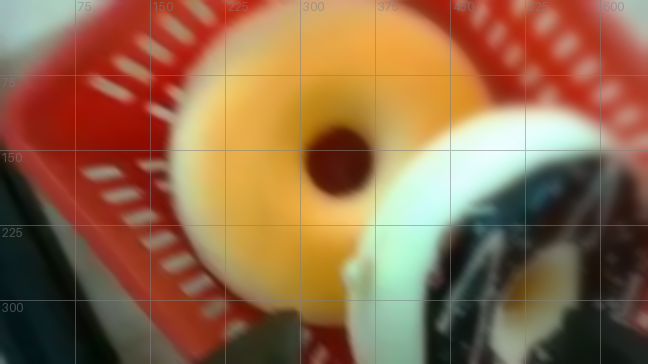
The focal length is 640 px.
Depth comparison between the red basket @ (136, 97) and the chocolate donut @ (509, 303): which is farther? red basket
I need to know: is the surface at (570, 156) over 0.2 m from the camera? no
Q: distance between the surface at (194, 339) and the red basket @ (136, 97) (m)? 0.060
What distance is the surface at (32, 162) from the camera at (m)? 0.143
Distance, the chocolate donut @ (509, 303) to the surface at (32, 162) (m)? 0.107
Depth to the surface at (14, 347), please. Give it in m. 0.185
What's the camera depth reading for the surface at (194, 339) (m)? 0.141
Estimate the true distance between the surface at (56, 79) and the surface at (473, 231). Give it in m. 0.095
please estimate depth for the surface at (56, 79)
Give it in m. 0.144
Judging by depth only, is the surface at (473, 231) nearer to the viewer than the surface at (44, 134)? yes
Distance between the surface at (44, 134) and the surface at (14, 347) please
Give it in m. 0.073
